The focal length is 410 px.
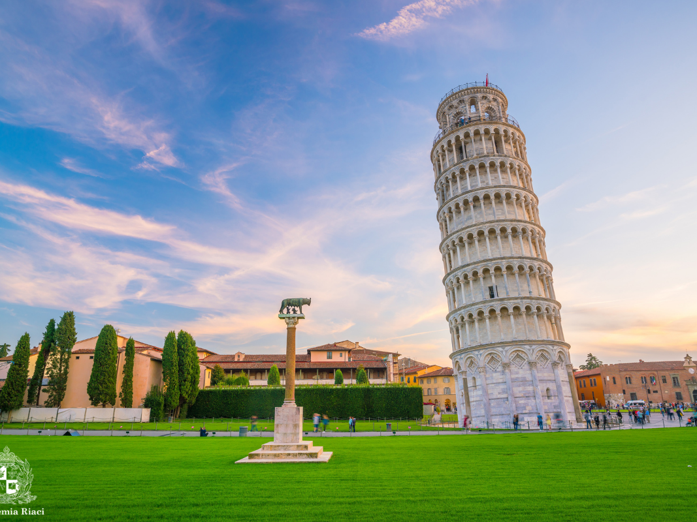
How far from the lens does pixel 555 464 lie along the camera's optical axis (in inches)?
558

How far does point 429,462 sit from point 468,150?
45.9 metres

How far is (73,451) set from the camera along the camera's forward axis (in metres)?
19.3

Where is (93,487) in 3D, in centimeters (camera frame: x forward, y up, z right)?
(1109, -608, -685)

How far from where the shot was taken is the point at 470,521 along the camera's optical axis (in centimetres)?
793

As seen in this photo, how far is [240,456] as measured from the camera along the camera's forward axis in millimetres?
18251

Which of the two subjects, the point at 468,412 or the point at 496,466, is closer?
the point at 496,466

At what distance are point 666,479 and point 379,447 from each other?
13.2 meters

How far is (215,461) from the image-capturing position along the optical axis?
16.3m

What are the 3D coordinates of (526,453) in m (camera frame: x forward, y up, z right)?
(17.76, -8.53, 7.90)

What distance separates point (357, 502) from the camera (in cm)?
946

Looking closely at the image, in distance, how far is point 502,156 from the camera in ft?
165

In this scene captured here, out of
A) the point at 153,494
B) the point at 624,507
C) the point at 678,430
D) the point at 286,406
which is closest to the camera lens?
the point at 624,507

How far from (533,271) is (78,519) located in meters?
46.7

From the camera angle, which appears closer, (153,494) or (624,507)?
(624,507)

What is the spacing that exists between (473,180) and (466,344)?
20.5m

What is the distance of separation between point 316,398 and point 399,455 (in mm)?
38397

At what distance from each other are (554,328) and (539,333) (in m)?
3.13

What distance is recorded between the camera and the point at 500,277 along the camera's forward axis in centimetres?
4665

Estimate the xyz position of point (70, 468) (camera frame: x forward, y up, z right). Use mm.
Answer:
(14225, -7142, -9566)

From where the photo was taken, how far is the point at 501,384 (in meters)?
43.2

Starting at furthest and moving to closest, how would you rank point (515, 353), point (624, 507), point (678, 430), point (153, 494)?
1. point (515, 353)
2. point (678, 430)
3. point (153, 494)
4. point (624, 507)

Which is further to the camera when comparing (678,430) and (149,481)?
(678,430)
